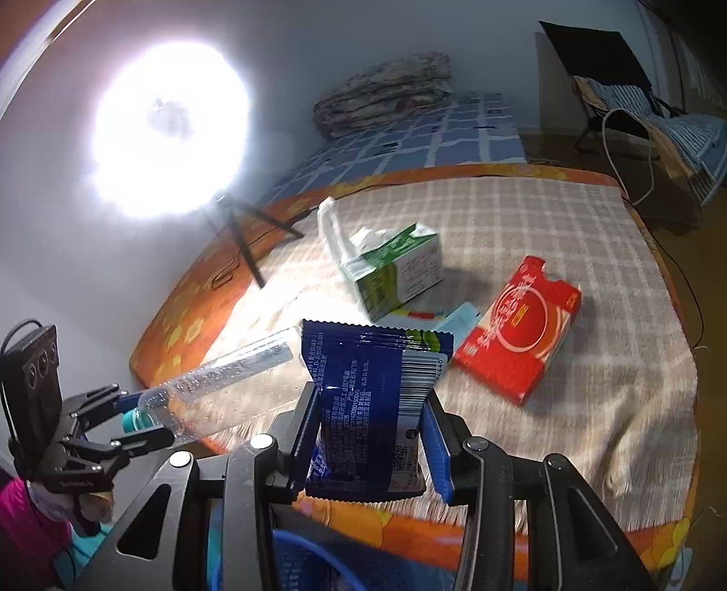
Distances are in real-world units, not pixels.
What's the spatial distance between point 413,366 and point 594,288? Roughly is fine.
27 cm.
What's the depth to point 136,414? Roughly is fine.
16 cm.
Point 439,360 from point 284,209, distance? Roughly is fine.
73 cm.
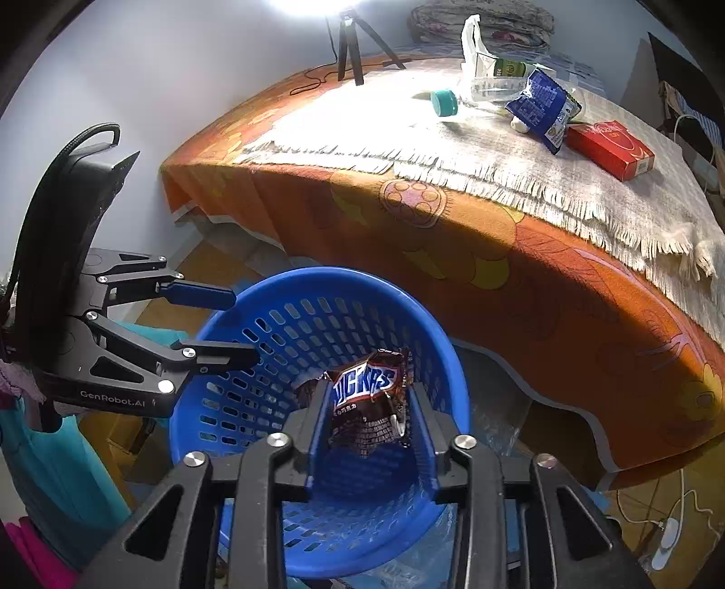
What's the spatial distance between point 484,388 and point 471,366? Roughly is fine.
4 cm.
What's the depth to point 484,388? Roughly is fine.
38 cm.
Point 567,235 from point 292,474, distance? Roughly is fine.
21 cm.
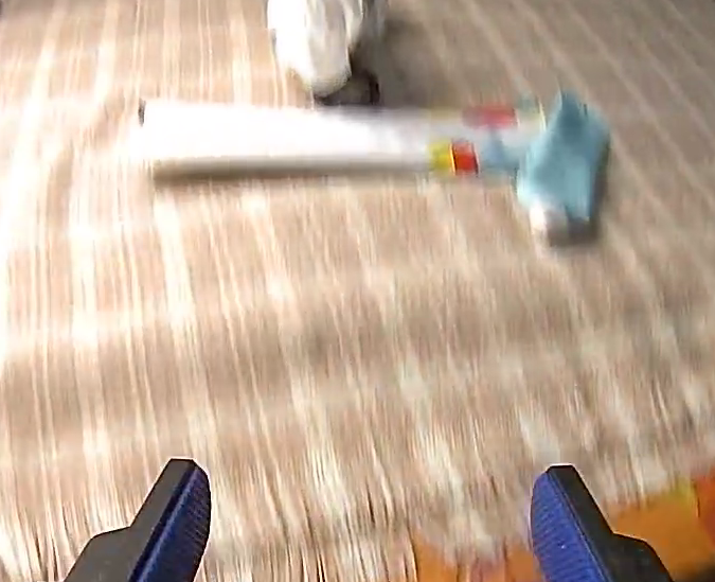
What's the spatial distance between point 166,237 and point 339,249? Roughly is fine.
7 cm.
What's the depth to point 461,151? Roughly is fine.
31 cm.
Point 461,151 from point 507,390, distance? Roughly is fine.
12 cm.
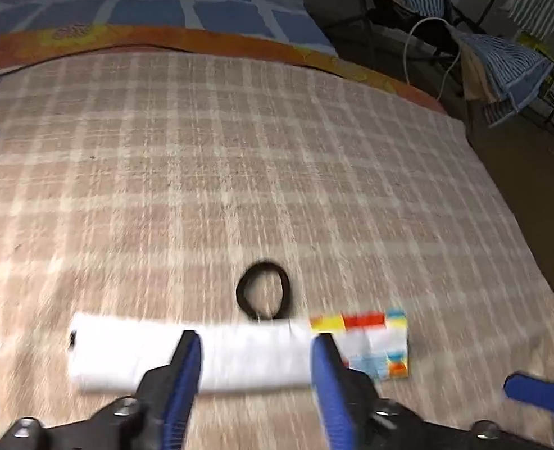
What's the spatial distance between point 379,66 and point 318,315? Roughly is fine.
144 cm.
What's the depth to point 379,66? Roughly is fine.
136 cm.
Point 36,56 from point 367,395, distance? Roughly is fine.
46 cm.
